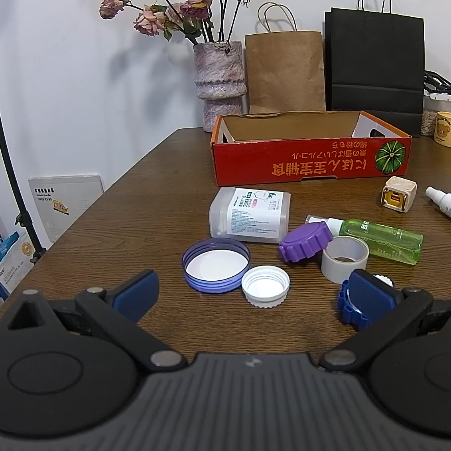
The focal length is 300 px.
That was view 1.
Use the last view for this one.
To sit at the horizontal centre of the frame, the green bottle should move left.
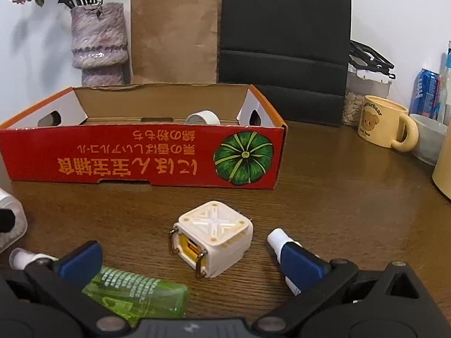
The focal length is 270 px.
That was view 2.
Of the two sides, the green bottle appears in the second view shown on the left.
